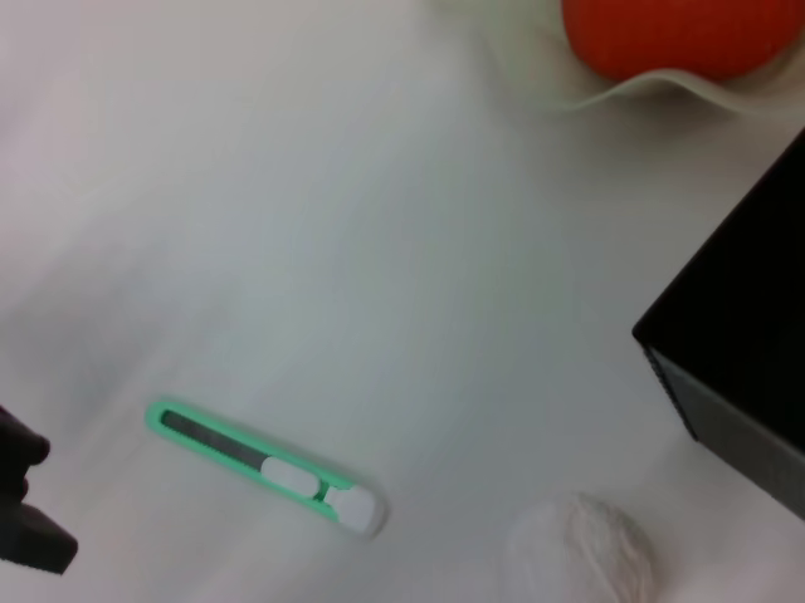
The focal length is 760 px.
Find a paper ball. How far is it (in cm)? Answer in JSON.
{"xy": [581, 548], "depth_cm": 25.1}
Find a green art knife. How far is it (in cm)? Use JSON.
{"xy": [264, 469], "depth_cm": 30.2}
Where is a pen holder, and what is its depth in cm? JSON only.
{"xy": [742, 364], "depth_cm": 24.5}
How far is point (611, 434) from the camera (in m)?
0.26
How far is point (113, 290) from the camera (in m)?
0.39
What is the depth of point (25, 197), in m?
0.45
